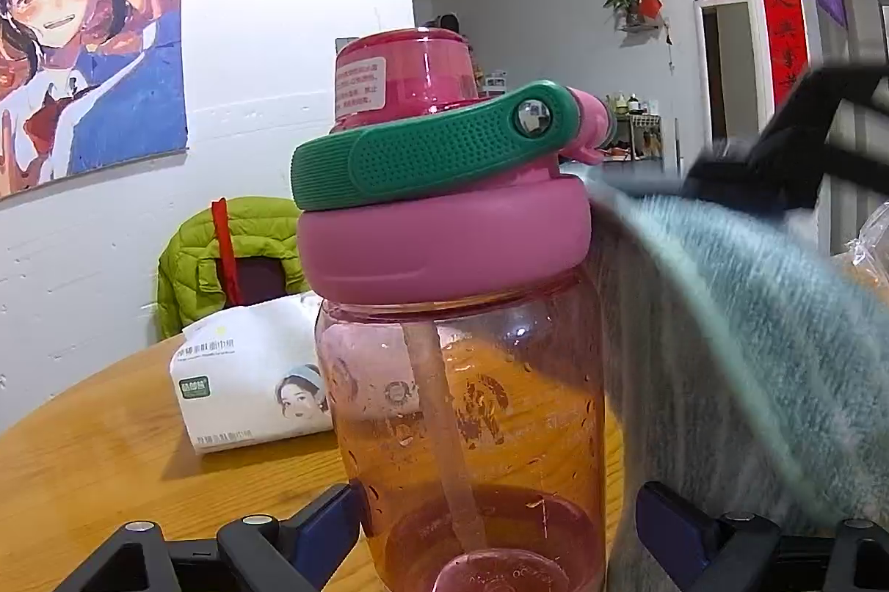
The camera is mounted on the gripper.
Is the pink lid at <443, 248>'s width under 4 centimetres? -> yes
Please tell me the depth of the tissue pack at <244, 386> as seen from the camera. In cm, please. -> approx. 30.8 centimetres
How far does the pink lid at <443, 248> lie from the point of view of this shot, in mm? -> approx. 87 millimetres
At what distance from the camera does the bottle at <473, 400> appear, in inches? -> approx. 4.0 inches
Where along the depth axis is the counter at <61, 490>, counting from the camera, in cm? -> approx. 28.3 centimetres
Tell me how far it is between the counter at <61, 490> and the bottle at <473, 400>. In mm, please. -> approx. 371 millimetres
